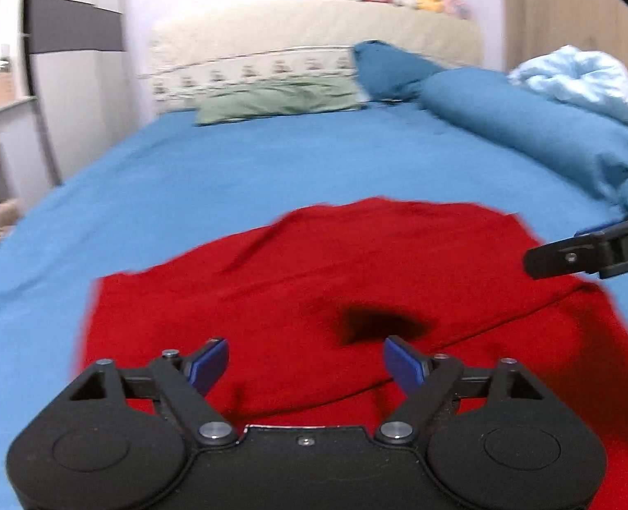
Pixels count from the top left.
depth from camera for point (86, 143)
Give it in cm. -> Roughly 85.6 cm from the viewpoint.
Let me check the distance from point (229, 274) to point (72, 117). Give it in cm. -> About 103.7 cm.
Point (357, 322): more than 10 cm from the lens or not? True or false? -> true
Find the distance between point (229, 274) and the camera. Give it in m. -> Roughly 0.281 m from the viewpoint.
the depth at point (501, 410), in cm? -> That's 6.0 cm.
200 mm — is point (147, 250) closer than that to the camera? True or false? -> false
